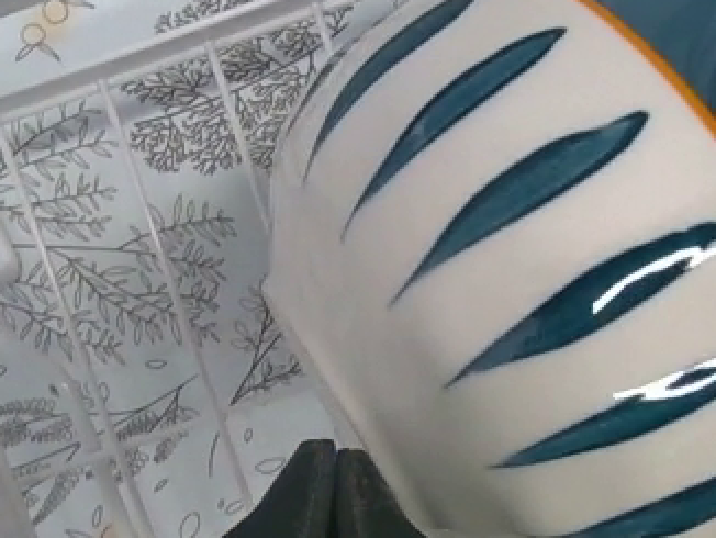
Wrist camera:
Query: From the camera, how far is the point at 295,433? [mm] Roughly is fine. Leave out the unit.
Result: 251
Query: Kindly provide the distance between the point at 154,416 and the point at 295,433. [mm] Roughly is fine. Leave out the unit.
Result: 41
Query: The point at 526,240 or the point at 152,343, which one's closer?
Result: point at 526,240
